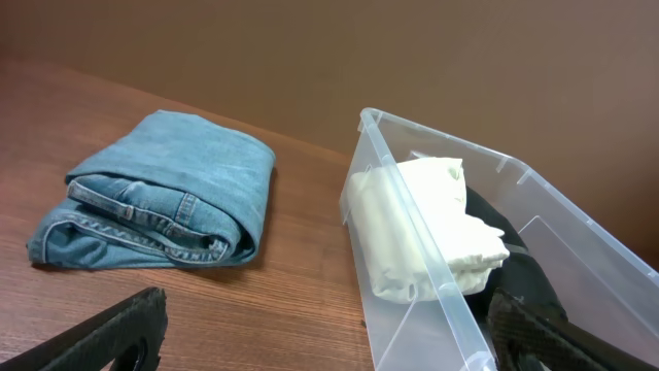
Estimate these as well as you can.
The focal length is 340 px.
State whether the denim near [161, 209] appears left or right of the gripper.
left
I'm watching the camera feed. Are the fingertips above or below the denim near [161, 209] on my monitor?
below
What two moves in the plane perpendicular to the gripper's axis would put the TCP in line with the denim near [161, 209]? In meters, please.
0.144 m left, then 0.069 m down
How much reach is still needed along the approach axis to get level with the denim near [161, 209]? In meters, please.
roughly 0.173 m
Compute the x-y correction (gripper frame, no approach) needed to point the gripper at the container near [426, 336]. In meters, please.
0.062 m right, then 0.108 m down
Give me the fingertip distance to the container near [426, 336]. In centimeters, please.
roughly 14.8 cm
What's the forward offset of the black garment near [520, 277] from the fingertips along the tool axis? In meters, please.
roughly 0.185 m
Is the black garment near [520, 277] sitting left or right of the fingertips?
right
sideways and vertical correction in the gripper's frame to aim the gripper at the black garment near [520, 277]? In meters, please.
0.188 m right, then 0.154 m down
